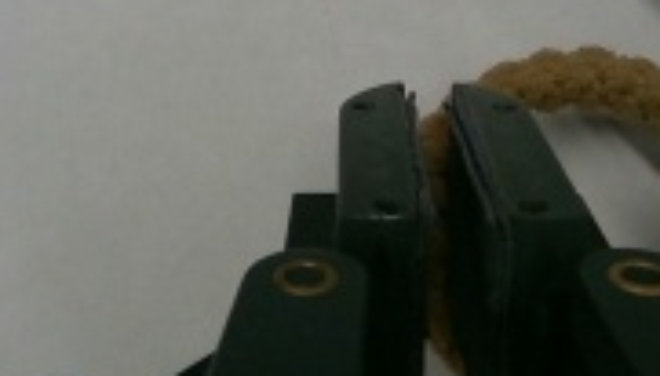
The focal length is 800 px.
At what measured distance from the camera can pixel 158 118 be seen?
0.459ft

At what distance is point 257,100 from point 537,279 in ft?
0.249

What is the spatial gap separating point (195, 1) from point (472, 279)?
8.8cm

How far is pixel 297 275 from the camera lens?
0.073 m

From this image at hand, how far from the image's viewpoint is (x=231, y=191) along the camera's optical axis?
0.133 metres

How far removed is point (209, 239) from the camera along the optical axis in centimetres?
13.0

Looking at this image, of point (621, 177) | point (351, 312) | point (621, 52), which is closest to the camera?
point (351, 312)

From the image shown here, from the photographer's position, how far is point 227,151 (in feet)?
0.444

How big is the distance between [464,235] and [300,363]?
3.1cm

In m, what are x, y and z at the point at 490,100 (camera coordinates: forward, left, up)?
(0.093, -0.019, 0.010)

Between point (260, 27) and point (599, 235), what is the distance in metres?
0.086

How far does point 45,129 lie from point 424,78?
0.068m

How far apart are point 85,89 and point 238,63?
2.9 cm

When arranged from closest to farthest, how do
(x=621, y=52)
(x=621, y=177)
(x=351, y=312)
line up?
(x=351, y=312) < (x=621, y=177) < (x=621, y=52)

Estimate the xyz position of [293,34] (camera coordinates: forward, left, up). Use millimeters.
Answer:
(142, 6, 28)

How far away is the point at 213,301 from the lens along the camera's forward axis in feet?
0.414

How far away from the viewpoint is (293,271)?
0.237 feet

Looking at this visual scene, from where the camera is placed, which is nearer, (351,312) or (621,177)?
(351,312)

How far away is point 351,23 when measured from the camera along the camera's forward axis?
14.1cm

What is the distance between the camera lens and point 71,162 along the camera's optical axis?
140 mm

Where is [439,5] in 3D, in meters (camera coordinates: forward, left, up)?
(0.139, -0.020, 0.033)
